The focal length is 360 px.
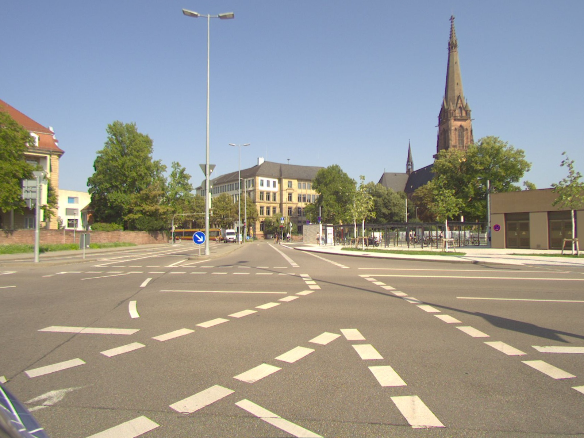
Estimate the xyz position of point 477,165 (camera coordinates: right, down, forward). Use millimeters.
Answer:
(36051, -10078, 70438)

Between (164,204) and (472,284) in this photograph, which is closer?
(472,284)

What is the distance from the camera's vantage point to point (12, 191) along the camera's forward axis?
44250 millimetres

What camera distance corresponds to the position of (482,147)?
229 feet

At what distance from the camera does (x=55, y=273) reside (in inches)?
487

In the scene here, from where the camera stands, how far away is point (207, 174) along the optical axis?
728 inches

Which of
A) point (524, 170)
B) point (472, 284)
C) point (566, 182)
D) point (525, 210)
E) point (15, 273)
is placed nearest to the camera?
point (472, 284)

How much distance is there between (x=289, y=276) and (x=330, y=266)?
10.4 feet

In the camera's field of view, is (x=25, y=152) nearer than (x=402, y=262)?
No

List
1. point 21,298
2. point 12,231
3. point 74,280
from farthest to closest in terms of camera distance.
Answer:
point 12,231, point 74,280, point 21,298

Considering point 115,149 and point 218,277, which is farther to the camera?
point 115,149

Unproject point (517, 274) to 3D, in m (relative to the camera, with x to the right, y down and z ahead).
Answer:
(6.88, 1.66, 11.07)

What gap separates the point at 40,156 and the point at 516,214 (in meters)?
65.4

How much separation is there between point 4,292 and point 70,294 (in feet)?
5.26

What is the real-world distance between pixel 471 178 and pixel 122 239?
2596 inches

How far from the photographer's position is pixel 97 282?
10.0m

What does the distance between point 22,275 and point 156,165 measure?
5998cm

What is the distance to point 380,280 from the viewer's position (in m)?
10.0

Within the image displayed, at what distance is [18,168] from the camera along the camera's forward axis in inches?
1769

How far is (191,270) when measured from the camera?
41.2 feet

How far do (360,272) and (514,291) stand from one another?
4614mm

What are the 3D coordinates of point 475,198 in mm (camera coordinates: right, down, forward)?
(37818, -4037, 74952)

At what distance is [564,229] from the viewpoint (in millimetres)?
26797
